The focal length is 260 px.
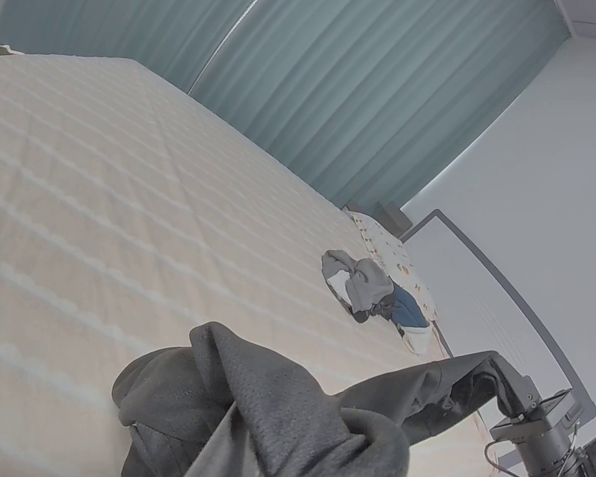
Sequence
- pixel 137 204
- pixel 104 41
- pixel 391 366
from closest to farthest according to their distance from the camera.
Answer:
pixel 137 204 < pixel 391 366 < pixel 104 41

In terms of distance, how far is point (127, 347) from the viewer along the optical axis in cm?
23.3

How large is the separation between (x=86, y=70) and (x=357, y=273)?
1.071 meters

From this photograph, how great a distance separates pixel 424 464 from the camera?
1.440 feet

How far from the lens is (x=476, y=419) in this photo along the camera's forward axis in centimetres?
82.8

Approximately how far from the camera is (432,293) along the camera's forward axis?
1.399 meters

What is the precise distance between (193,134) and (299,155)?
0.986 meters

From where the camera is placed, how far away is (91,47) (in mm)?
1128

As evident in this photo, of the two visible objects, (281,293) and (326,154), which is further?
(326,154)

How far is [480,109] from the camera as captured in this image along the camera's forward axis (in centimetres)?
165.1

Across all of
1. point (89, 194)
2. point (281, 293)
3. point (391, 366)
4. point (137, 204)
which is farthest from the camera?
point (391, 366)

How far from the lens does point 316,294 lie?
63.0cm

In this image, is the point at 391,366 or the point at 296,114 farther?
the point at 296,114

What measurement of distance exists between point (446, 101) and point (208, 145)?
5.441 ft

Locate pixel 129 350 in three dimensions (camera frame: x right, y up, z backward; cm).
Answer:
(-17.9, -11.9, -23.2)

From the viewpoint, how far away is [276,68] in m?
1.411

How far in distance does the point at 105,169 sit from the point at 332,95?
1474 millimetres

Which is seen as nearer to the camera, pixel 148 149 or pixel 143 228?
pixel 143 228

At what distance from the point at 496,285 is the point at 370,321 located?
85.7cm

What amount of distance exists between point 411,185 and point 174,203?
6.113 feet

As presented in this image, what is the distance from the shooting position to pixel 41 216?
0.247m

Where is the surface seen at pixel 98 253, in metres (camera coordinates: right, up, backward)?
(-0.255, -0.016, -0.283)

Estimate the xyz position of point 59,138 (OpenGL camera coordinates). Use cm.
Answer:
(-42.5, 19.4, -35.2)
